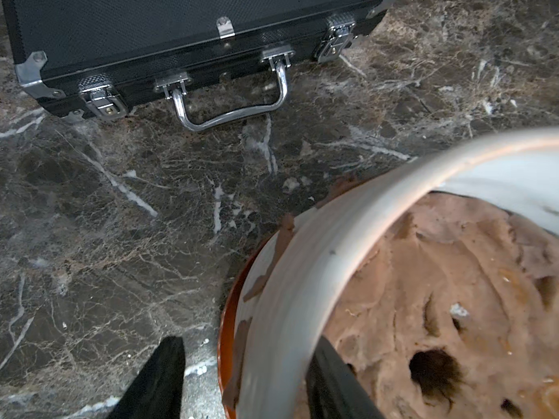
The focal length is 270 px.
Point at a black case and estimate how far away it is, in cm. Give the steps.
Location: (113, 24)
Endpoints: (9, 36), (355, 36)
Size in the image = 355 - 9 = 346 px
Real size ~ 26.7 cm
Distance from the camera = focal length * real size / size in the image = 270 * 26.7 / 346 = 20.8 cm
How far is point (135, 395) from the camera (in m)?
0.068
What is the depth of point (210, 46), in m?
0.206
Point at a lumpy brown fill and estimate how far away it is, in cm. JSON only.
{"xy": [468, 324], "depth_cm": 13.1}
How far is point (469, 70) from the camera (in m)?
0.283
